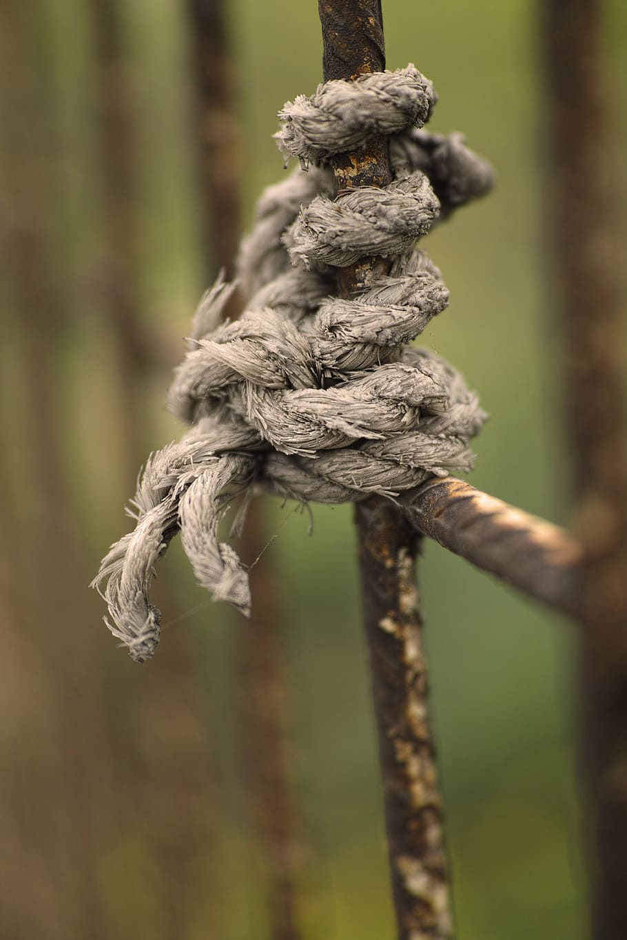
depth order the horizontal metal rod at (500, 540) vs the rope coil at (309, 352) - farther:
rope coil
